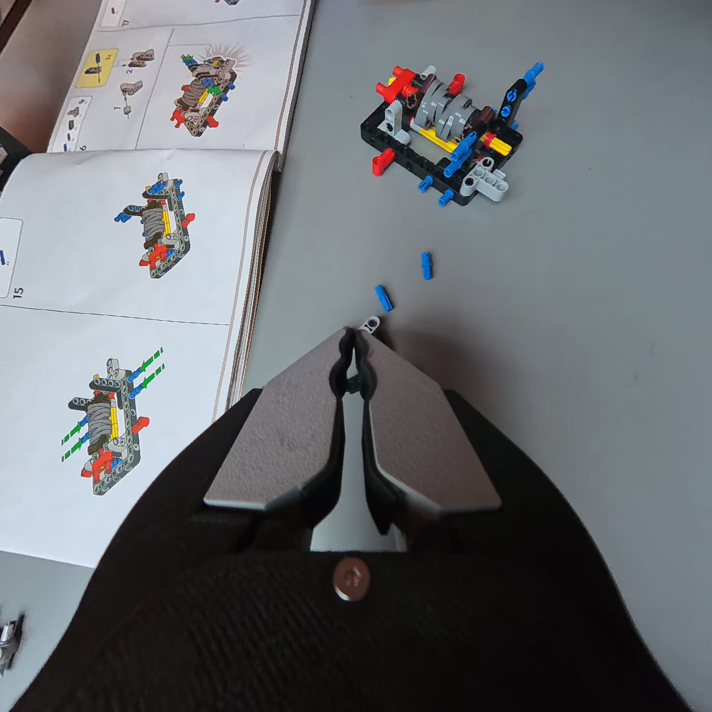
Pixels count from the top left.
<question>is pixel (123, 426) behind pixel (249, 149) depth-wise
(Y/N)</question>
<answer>N</answer>
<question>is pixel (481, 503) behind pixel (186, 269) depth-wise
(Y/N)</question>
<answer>N</answer>
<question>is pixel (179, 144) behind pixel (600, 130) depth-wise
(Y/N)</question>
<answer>Y</answer>
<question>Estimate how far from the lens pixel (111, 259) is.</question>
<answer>20.9 centimeters</answer>
